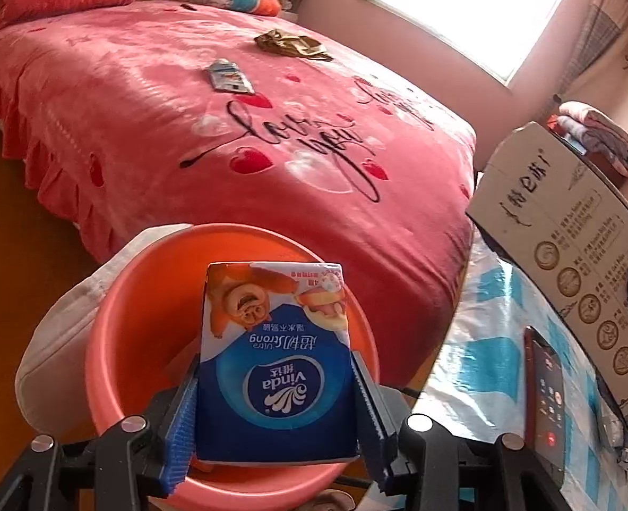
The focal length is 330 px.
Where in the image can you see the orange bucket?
(134, 335)

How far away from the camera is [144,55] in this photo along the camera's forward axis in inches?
22.61

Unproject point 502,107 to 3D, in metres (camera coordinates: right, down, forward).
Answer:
(1.600, -1.239, 2.179)

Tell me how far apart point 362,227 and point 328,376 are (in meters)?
0.30

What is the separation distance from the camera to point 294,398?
9.4 centimetres

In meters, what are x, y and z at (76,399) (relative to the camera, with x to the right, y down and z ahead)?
(-0.181, 0.109, 0.183)

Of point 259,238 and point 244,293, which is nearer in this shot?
point 244,293

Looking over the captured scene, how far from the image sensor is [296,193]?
1.245 ft

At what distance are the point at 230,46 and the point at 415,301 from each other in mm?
897

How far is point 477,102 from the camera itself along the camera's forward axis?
2.27 m

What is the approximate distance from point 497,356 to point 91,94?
0.68m

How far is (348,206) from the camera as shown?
1.341 feet

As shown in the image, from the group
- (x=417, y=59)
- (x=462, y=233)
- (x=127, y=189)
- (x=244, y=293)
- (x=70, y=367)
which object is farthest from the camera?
(x=417, y=59)

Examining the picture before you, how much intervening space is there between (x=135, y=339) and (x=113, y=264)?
2.69 inches

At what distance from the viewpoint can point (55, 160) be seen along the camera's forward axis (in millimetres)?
491

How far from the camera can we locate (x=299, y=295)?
11.2cm

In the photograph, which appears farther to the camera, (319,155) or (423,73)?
(423,73)

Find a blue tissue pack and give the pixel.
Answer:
(276, 362)

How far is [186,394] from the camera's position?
8.5 centimetres
